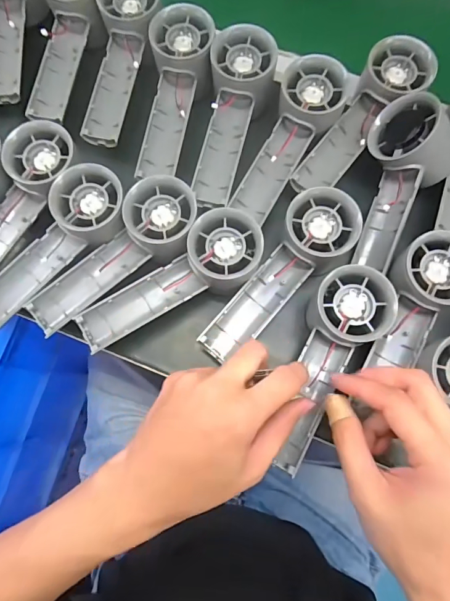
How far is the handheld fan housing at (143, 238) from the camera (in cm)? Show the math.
Edges: (185, 182), (47, 336)
Real span: about 16.7 cm
Apparent span = sqrt((185 - 47)^2 + (336 - 182)^2) = 207 px
Focal length: about 390 px
Distance = focal length * real span / apparent span = 390 * 16.7 / 207 = 31.5 cm
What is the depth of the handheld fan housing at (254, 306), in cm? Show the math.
Edges: (339, 189), (219, 362)
Real span: about 16.7 cm
Apparent span = sqrt((339 - 219)^2 + (362 - 189)^2) = 211 px
Distance = focal length * real span / apparent span = 390 * 16.7 / 211 = 30.9 cm
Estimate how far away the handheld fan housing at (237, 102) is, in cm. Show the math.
Edges: (247, 24), (222, 206)
Real span: about 15.7 cm
Apparent span = sqrt((247 - 222)^2 + (206 - 24)^2) = 184 px
Distance = focal length * real span / apparent span = 390 * 15.7 / 184 = 33.3 cm
